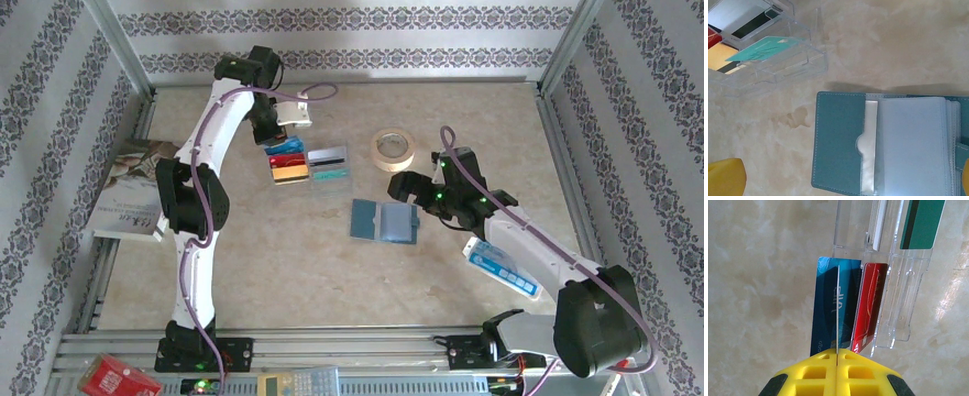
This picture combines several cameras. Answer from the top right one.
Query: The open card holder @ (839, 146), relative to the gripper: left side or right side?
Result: left
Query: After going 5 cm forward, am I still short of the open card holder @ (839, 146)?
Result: yes
